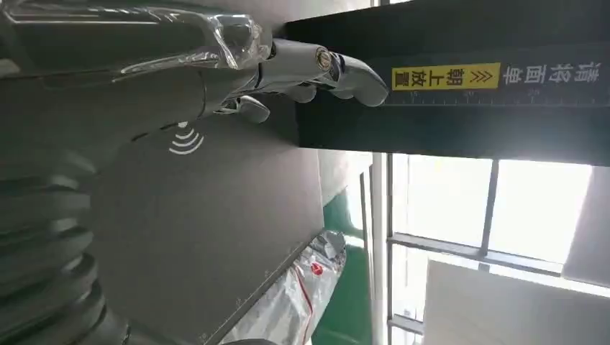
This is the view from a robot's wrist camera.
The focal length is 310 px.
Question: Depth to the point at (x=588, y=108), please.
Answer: Somewhere near 9.7 in.

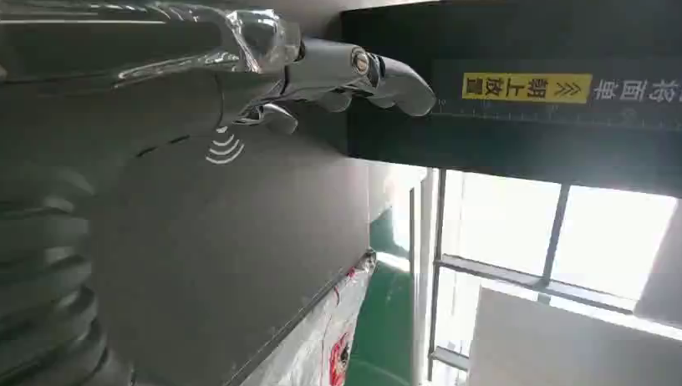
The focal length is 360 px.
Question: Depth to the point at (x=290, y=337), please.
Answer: Somewhere near 14.2 in.

